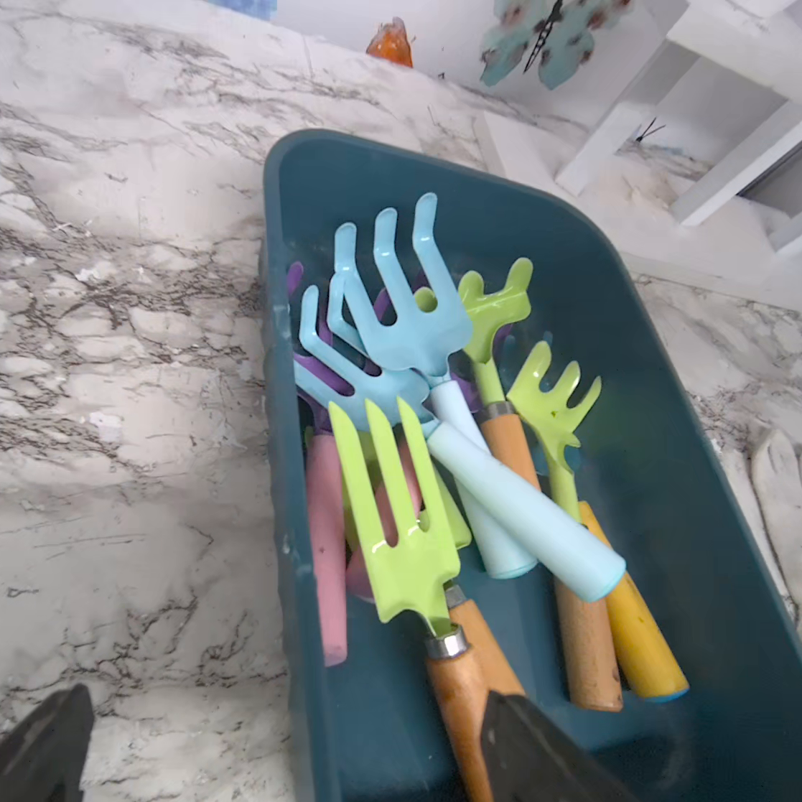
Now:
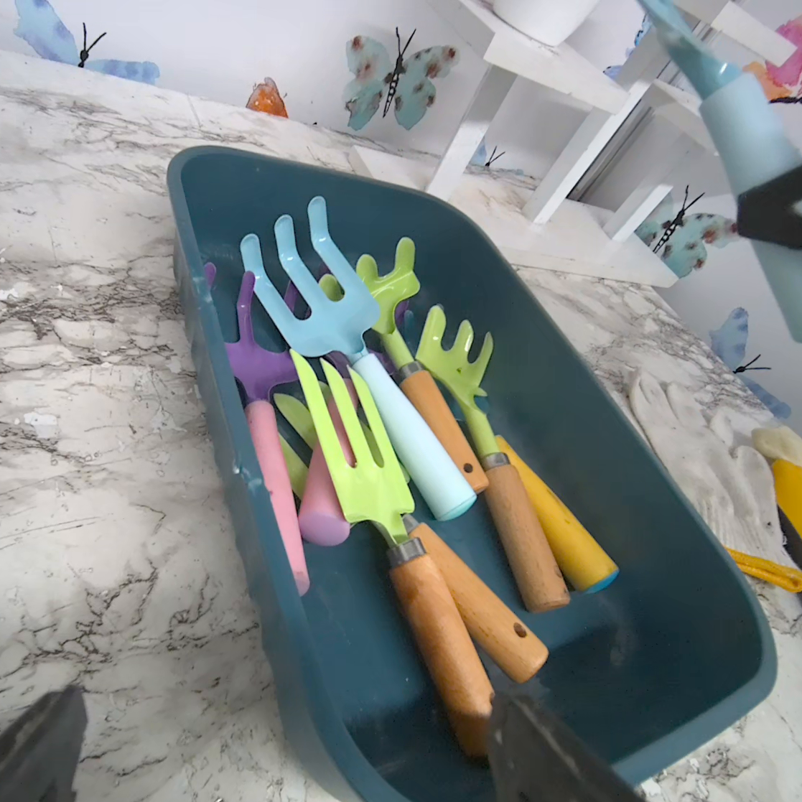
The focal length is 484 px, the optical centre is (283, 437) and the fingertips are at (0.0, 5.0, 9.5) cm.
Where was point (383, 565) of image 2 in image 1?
[421, 656]
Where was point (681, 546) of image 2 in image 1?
[769, 667]
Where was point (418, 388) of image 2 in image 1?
[502, 433]
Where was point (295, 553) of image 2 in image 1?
[332, 618]
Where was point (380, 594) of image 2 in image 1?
[417, 678]
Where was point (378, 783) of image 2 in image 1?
out of view
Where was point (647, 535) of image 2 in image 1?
[731, 648]
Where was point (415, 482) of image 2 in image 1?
[475, 540]
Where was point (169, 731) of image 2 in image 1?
[187, 769]
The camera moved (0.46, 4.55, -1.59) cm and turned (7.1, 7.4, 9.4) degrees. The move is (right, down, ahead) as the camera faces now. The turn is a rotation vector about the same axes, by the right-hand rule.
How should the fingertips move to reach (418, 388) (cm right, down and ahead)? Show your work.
Same point in image 1: (502, 433)
Lens distortion: small
With the camera's turn undone = (502, 433) rotated by (-7.1, -7.4, -9.4) degrees = (432, 463)
Parallax in y = 463 - 388 = 75 px
Pixels from centre = 463 - 437 = 26 px
Depth = (focal length × move down - pixels from centre × move ahead) / parallax = (484 × 4.55 - 26 × (-1.59)) / 75 = (2202.2 - (-41.34)) / 75 = 2243.54 / 75 = 29.9 cm
Right of the camera = (x - centre x) × depth / focal length = (418 - 283) × 29.9 / 484 = 8.3 cm
Down from the camera = (y - centre y) × depth / focal length = (388 - 437) × 29.9 / 484 = -3.0 cm
From the fingertips = (right, down, depth) - fingertips = (8.3, -3.0, 29.9) - (0.0, 5.0, 9.5) = (8.3, -8.0, 20.4) cm
Between the fingers? no
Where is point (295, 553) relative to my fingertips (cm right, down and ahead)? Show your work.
Same point in image 1: (332, 618)
Lens distortion: small
With the camera's turn undone = (332, 618) rotated by (-7.1, -7.4, -9.4) degrees = (306, 682)
Parallax in y = 682 - 553 = 129 px
Pixels from centre = 682 - 437 = 245 px
Depth = (focal length × move down - pixels from centre × move ahead) / parallax = (484 × 4.55 - 245 × (-1.59)) / 129 = (2202.2 - (-389.55)) / 129 = 2591.75 / 129 = 20.1 cm
Right of the camera ≈ 0.5 cm
Down from the camera ≈ 4.5 cm
From the fingertips = (right, down, depth) - fingertips = (0.5, 4.5, 20.1) - (0.0, 5.0, 9.5) = (0.5, -0.5, 10.6) cm
Between the fingers? no
